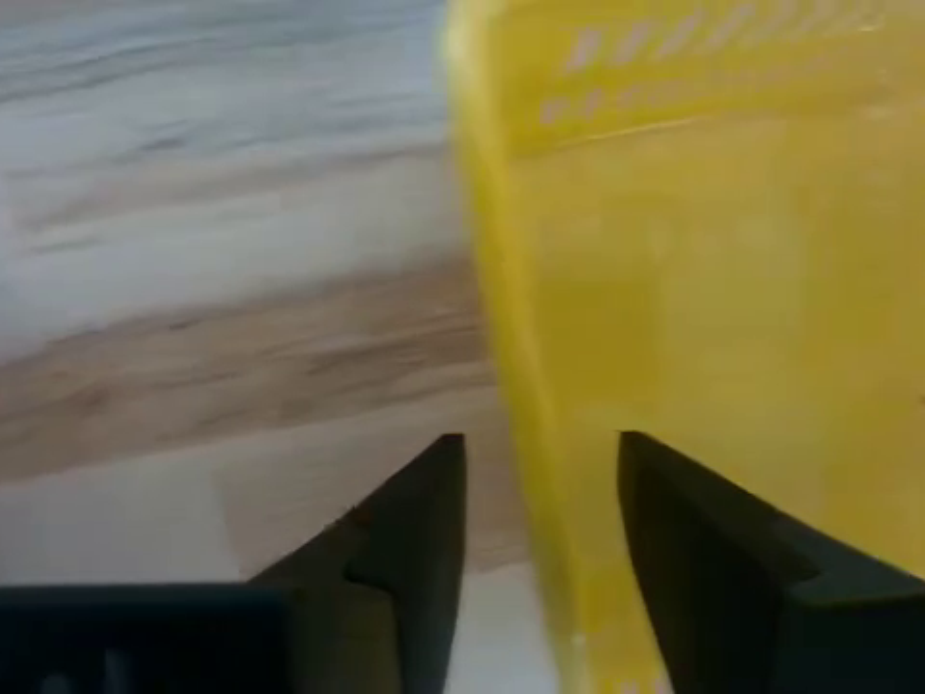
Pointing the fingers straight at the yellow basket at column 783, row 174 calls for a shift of 2.2 inches right and 1.8 inches up.
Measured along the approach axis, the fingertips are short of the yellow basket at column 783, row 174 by 1.8 inches.
